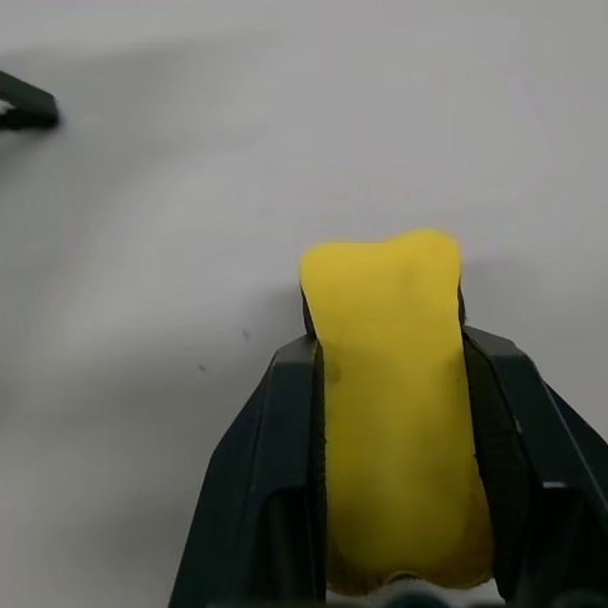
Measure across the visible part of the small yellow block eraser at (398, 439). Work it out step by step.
Real size ≈ 6.4 cm
Opposite edges: (381, 241), (411, 574)
Size in pixels = √((411 − 381)² + (574 − 241)²) = 334 px
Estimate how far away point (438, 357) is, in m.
0.09
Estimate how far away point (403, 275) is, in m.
0.10
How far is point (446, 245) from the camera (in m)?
0.11
